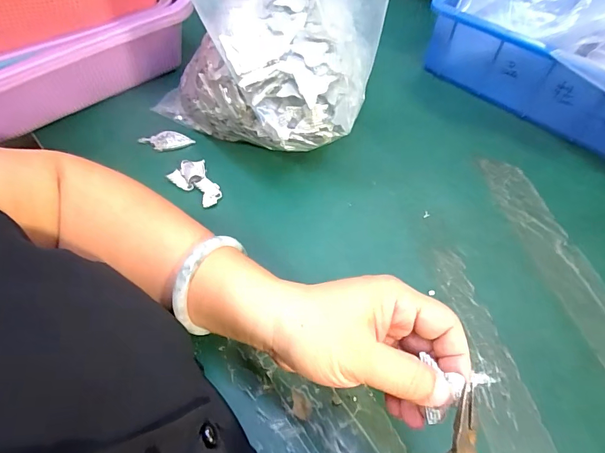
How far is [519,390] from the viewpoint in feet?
0.973

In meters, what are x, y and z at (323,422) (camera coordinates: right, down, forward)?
(0.015, 0.141, 0.280)

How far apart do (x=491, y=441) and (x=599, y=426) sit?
79 mm

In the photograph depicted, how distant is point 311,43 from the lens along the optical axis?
1.111ft

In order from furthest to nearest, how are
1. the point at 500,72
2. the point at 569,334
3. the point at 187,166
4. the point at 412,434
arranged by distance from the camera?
the point at 500,72
the point at 187,166
the point at 569,334
the point at 412,434

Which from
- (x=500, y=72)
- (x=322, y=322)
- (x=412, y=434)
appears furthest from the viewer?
(x=500, y=72)

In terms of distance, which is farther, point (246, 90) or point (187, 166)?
point (187, 166)

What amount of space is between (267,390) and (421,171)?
0.873ft

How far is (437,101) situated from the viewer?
1.568 ft

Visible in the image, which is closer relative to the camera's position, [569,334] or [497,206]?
[569,334]

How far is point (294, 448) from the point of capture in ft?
0.892

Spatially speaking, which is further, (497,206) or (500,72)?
(500,72)

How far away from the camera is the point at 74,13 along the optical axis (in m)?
0.378

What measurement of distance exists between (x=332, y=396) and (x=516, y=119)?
371mm

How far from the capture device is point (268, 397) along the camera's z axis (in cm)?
28.8

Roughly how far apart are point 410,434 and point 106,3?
19.06 inches

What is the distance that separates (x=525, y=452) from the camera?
0.274 meters

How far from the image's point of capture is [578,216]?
15.13 inches

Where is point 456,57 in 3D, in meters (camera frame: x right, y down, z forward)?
(0.181, -0.200, 0.469)

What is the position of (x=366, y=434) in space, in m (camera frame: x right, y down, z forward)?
(0.044, 0.148, 0.276)

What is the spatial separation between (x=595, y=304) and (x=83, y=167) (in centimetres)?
42.3

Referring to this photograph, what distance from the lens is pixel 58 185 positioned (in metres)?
0.260

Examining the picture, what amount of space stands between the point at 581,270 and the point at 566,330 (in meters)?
0.061
